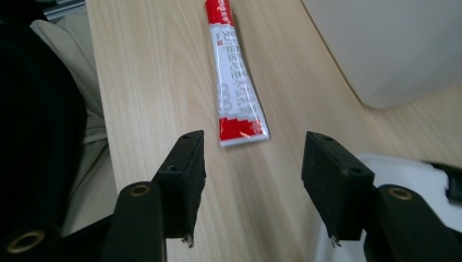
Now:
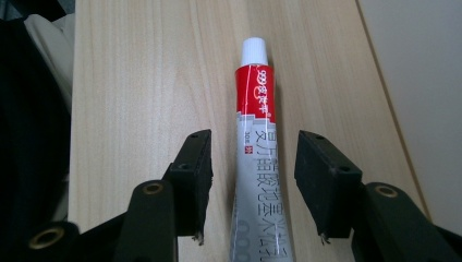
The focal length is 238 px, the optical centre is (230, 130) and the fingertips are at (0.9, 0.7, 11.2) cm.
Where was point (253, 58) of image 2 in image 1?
out of view
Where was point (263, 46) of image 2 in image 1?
out of view
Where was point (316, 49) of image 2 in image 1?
out of view
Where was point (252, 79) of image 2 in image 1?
[214, 3]
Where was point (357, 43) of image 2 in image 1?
out of view
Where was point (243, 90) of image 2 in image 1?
[210, 10]
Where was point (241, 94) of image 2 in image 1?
[209, 13]
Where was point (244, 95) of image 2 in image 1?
[212, 13]
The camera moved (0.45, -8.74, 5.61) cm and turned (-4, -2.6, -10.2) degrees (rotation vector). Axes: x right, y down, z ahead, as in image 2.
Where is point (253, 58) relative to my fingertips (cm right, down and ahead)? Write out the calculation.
Same point in image 1: out of view, so can't triangulate
Depth by eye ≈ 12.3 cm
Right of the camera = (x − centre x) × depth ÷ focal length = (253 − 230) × 12.3 ÷ 238 = 1.2 cm
Down from the camera = (y − centre y) × depth ÷ focal length = (58 − 130) × 12.3 ÷ 238 = -3.7 cm
From the fingertips = (right, down, depth) − fingertips = (1.2, -3.7, 12.3) − (0.9, 0.7, 11.2) = (0.3, -4.4, 1.1) cm
Would closing now pinch that exact spot? no
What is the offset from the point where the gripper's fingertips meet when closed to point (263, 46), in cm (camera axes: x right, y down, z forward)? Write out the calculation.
Same point in image 1: out of view, so can't triangulate
Depth by eye ≈ 12.8 cm
Right of the camera = (x − centre x) × depth ÷ focal length = (263 − 230) × 12.8 ÷ 238 = 1.8 cm
Down from the camera = (y − centre y) × depth ÷ focal length = (46 − 130) × 12.8 ÷ 238 = -4.5 cm
From the fingertips = (right, down, depth) − fingertips = (1.8, -4.5, 12.8) − (0.9, 0.7, 11.2) = (0.9, -5.2, 1.6) cm
Would closing now pinch that exact spot? no
